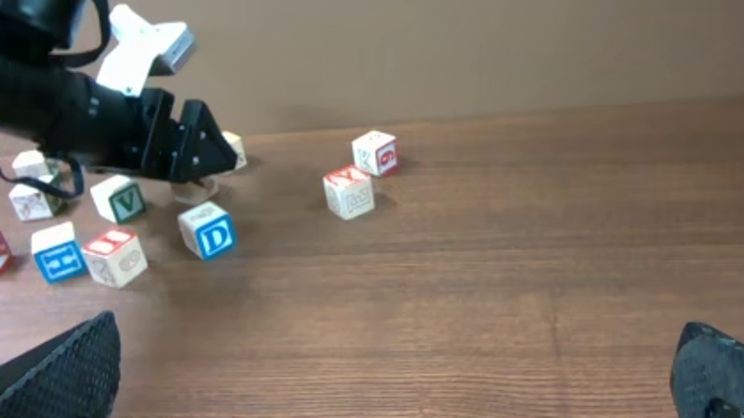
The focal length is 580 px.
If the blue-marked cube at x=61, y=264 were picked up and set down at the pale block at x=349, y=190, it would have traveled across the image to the right.
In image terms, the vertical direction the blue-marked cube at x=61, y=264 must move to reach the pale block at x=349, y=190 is up.
